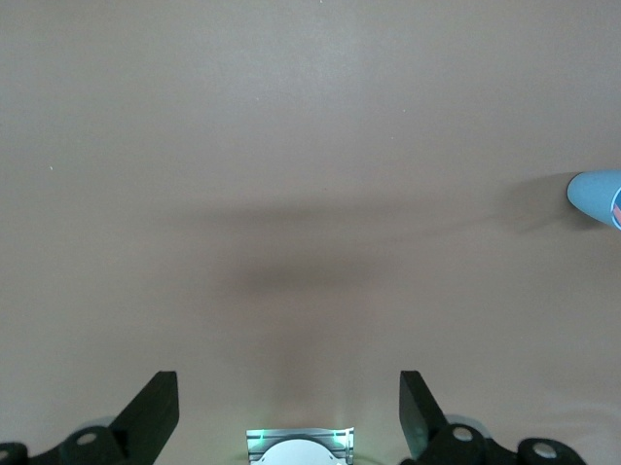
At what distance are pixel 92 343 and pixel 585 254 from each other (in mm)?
808

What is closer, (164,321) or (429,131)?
(429,131)

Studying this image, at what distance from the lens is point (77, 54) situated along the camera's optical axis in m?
0.49

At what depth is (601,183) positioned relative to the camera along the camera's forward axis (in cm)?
48.4

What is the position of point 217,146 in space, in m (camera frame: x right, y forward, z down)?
(-0.129, 0.525, -0.119)

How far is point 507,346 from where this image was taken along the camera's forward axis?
636 mm

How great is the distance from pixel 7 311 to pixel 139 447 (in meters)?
0.65

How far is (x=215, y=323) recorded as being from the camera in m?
0.61

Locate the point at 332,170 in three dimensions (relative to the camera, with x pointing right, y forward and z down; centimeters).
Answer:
(3.1, 53.8, -8.8)

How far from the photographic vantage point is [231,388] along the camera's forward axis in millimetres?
654

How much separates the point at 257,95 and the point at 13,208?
15.50 inches

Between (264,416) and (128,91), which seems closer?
(128,91)

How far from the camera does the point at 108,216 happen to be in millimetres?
554

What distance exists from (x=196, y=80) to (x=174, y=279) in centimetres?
29.5

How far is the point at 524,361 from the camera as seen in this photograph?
2.118 feet

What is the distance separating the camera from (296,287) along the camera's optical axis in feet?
1.95

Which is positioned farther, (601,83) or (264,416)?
(264,416)
